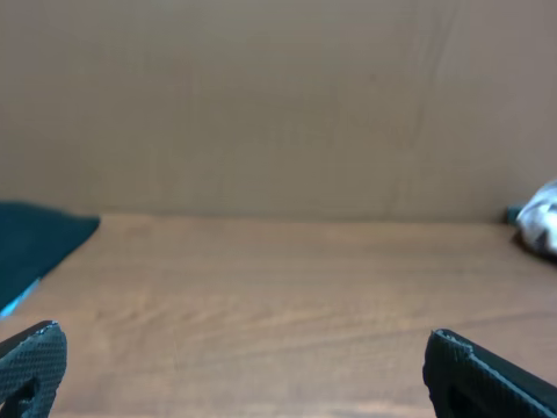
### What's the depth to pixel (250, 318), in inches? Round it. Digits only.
16

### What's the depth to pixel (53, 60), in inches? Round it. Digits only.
19

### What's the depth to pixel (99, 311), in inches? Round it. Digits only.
15

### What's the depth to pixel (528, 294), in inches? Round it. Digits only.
21

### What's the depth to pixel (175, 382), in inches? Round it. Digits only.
13

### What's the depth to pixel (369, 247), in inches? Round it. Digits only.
23

